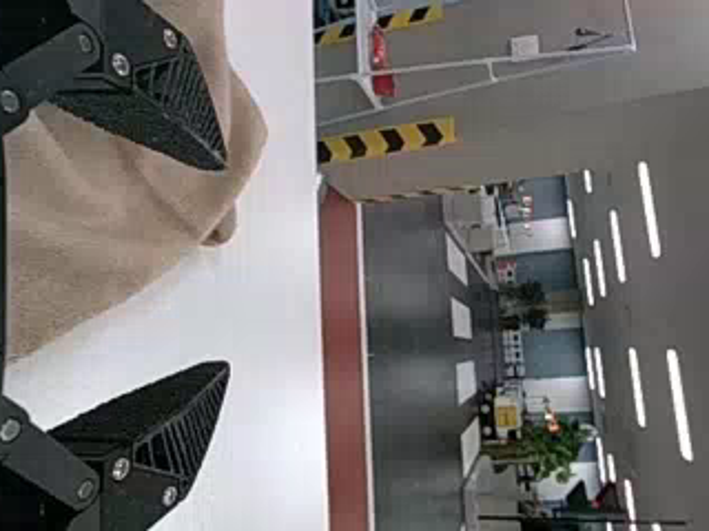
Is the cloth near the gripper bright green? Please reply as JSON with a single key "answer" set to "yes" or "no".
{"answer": "no"}
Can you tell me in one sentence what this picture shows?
A sideways view shows two black gripper fingers by a tan cloth on a white surface, with a large indoor space with plants and ceiling lights behind.
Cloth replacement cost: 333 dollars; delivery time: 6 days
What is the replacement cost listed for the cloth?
333 dollars
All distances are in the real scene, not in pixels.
Give an estimate of the distance between the spot at pixel [594, 470] and the spot at pixel [628, 381].
5.94 m
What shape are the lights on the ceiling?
Long, thin bars
How far apart, point to point, are the spot at pixel [703, 213] and the towel at pixel [109, 222]?
5.07 m
What's the depth of the spot at pixel [185, 284] in this frame?
0.41 m
The towel at pixel [109, 222] closer than the spot at pixel [594, 470]? Reply YES or NO.
YES
